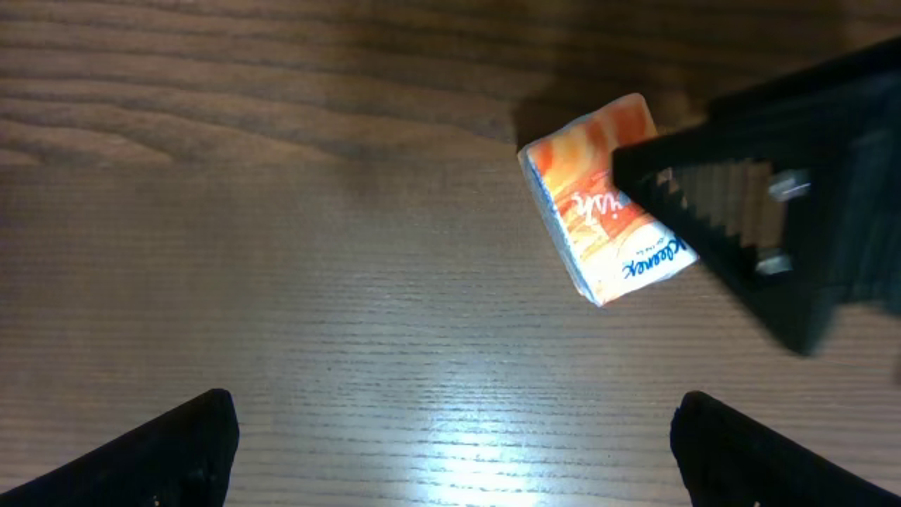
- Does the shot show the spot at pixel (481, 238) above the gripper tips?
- Yes.
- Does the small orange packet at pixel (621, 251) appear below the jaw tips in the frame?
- No.
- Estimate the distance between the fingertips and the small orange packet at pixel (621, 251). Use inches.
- Approximately 4.6 inches.
